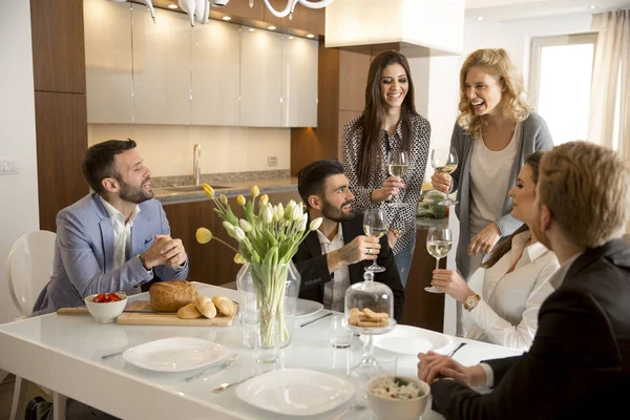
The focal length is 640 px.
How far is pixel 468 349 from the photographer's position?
67.8 inches

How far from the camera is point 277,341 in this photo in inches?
65.6

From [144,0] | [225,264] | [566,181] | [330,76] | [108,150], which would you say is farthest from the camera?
[330,76]

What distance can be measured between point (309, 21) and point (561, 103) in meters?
3.65

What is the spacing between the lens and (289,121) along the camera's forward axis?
573 cm

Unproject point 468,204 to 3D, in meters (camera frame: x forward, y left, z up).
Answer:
(2.87, -0.69, 0.03)

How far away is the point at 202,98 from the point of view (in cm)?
500

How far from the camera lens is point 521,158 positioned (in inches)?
105

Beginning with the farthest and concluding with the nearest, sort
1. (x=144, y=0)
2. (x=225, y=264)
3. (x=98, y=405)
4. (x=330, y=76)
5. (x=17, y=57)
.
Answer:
(x=330, y=76) → (x=225, y=264) → (x=17, y=57) → (x=144, y=0) → (x=98, y=405)

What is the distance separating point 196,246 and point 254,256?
9.87 ft

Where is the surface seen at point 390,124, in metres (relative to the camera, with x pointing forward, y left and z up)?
(2.98, -0.35, 0.40)

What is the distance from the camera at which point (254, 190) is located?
69.4 inches

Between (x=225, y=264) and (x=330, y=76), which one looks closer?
(x=225, y=264)

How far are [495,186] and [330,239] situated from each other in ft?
2.64

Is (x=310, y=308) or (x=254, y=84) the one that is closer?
(x=310, y=308)

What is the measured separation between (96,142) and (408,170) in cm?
261

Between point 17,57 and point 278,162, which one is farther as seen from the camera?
point 278,162

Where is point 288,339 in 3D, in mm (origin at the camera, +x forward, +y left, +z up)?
(1733, 72, -350)

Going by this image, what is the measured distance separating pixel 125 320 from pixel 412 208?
1.52 metres

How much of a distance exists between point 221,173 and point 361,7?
333 centimetres

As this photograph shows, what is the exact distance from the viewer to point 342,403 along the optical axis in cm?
135

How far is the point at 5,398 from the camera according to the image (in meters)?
3.24

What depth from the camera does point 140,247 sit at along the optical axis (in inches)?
99.3
